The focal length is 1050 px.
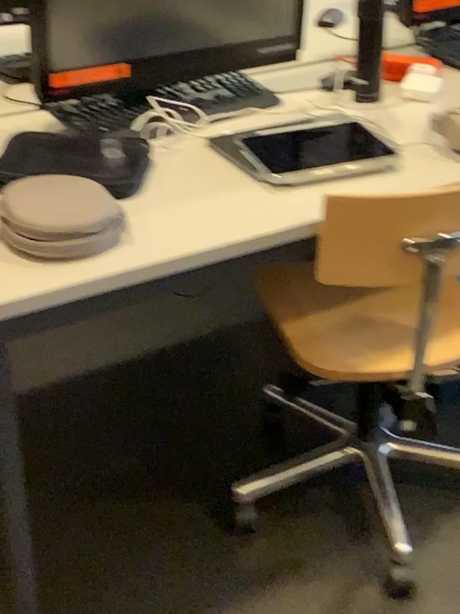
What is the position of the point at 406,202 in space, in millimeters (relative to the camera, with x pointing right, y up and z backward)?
(278, 165, -1640)

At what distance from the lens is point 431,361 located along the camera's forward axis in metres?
2.00

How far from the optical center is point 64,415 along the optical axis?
2.44m

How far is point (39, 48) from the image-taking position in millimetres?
1906

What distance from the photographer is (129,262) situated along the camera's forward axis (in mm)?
1552

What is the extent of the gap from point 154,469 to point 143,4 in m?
0.96

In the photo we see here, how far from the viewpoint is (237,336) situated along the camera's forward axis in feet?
8.77

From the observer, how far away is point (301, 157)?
184 cm

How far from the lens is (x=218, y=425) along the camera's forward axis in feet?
7.83

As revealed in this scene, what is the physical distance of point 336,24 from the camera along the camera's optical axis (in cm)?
243

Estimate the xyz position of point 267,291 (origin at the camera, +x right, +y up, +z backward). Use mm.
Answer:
(75, 31, -2082)

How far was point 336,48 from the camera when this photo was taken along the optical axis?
2390mm

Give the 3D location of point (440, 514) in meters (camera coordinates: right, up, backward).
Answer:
(0.43, -0.42, -2.15)
